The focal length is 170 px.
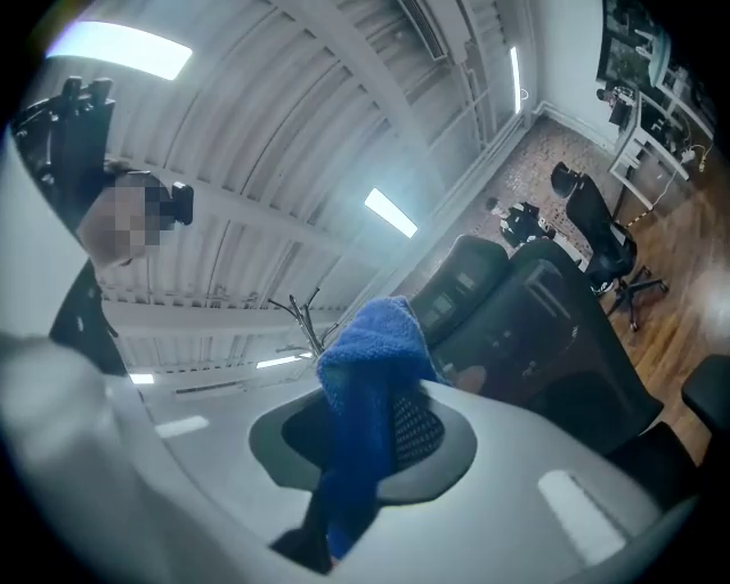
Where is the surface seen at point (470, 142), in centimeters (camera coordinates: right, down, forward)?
(159.3, -226.9, 192.5)

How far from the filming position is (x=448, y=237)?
9.016ft

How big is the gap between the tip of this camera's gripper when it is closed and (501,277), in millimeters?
404

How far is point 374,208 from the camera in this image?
1606mm

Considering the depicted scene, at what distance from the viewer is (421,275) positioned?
9.821 ft

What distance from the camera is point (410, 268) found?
10.130 feet

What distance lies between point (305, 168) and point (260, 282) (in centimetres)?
150.6

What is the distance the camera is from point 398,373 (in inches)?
3.44

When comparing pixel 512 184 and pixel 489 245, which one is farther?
pixel 512 184

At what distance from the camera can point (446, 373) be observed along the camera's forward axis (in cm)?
43.2

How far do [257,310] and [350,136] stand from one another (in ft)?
8.49

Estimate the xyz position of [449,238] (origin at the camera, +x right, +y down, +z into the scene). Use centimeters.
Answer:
(142.6, -86.7, 273.2)

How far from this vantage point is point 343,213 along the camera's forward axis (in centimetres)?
211.3

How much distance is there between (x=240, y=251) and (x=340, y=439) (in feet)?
7.00

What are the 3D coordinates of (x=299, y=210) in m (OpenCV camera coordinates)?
(-0.749, -0.879, 1.750)

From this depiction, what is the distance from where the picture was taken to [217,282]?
167.2 centimetres

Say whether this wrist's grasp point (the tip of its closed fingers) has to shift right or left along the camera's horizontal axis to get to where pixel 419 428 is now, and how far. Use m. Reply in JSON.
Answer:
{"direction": "right", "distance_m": 0.034}

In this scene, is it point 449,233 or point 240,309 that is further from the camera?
point 449,233

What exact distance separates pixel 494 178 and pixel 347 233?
271.9cm

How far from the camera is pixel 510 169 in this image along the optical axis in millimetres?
2057

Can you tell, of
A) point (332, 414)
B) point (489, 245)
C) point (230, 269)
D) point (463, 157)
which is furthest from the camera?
point (463, 157)

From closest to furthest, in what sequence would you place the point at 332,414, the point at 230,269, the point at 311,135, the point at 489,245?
the point at 332,414 → the point at 489,245 → the point at 311,135 → the point at 230,269

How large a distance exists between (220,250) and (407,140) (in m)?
2.46

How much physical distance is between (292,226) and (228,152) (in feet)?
2.95

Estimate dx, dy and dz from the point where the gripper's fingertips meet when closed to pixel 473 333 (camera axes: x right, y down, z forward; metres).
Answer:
(0.279, 0.060, 0.285)

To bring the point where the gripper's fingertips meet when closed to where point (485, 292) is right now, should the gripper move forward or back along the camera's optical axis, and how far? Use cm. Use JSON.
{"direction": "forward", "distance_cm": 26.2}

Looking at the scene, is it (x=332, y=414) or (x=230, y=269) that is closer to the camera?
(x=332, y=414)
